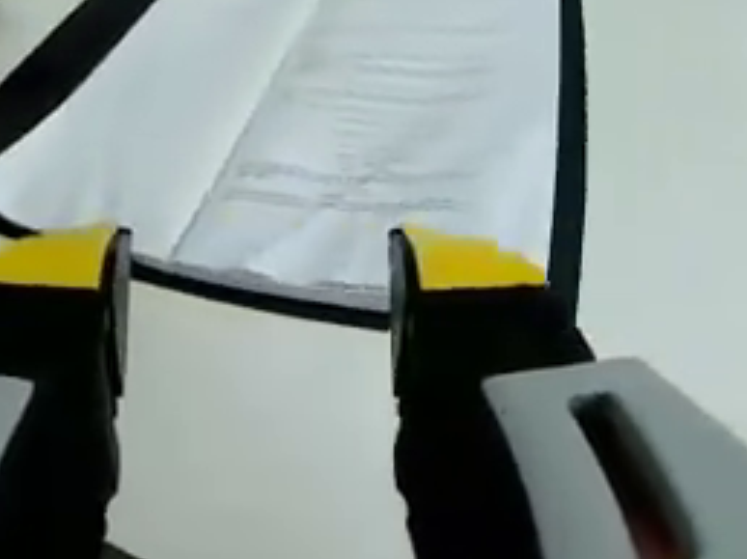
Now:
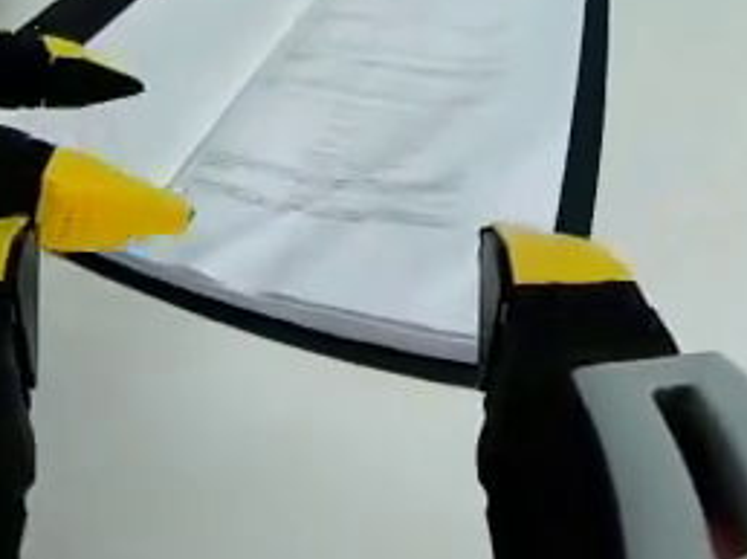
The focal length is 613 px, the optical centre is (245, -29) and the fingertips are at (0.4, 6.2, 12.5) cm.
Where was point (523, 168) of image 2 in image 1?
[524, 156]
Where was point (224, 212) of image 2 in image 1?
[264, 215]
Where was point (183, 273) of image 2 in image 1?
[237, 274]
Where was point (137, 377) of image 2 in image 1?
[206, 373]
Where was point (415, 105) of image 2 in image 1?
[420, 104]
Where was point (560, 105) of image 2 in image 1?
[547, 97]
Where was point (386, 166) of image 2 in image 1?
[403, 161]
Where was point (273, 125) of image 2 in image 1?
[294, 133]
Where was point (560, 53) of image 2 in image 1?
[542, 48]
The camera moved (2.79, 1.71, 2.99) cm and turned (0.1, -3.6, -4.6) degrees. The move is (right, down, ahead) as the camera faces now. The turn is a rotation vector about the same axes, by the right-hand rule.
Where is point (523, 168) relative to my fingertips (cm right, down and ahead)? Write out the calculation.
Same point in image 1: (524, 156)
Lens distortion: noticeable, but triangulation still works here
Without the rotation = (524, 156) rotated by (-0.1, 3.6, 4.6) degrees = (556, 187)
Parallax in x = 556 - 523 = 33 px
Pixels from centre = 556 - 245 = 311 px
Depth = (focal length * move right - pixels from centre * move ahead) / parallax = (613 * 2.79 - 311 * 2.99) / 33 = (1710.27 - 929.89) / 33 = 780.38 / 33 = 23.6 cm
Right of the camera ~ 12.0 cm
Down from the camera ~ 8.5 cm
From the fingertips = (right, down, depth) - fingertips = (12.0, 8.5, 23.6) - (0.4, 6.2, 12.5) = (11.6, 2.3, 11.1) cm
If I closed now, would that point be between the fingertips? no
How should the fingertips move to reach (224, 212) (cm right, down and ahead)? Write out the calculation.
Same point in image 1: (264, 215)
Lens distortion: small
Without the rotation = (264, 215) rotated by (-0.1, 3.6, 4.6) degrees = (283, 219)
Parallax in x = 283 - 224 = 59 px
Pixels from centre = 283 - 245 = 38 px
Depth = (focal length * move right - pixels from centre * move ahead) / parallax = (613 * 2.79 - 38 * 2.99) / 59 = (1710.27 - 113.62) / 59 = 1596.65 / 59 = 27.1 cm
Right of the camera ~ -1.0 cm
Down from the camera ~ 11.3 cm
From the fingertips = (right, down, depth) - fingertips = (-1.0, 11.3, 27.1) - (0.4, 6.2, 12.5) = (-1.4, 5.1, 14.6) cm
If I closed now, would that point be between the fingertips? no
